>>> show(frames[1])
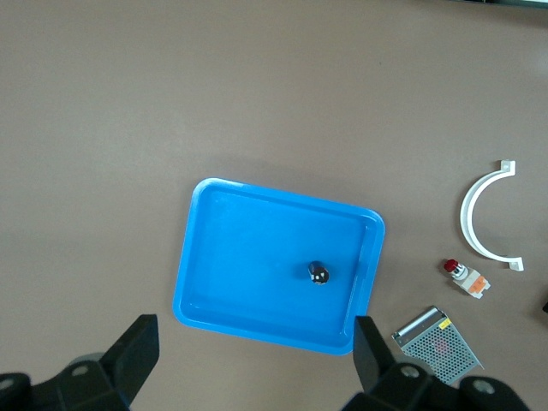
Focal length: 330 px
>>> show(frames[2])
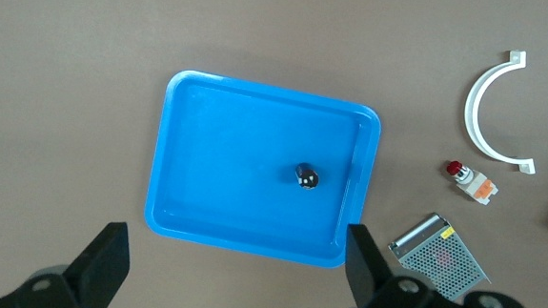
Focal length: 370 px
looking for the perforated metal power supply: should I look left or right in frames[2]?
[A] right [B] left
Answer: [A]
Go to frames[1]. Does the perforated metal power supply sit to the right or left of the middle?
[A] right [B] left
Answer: [A]
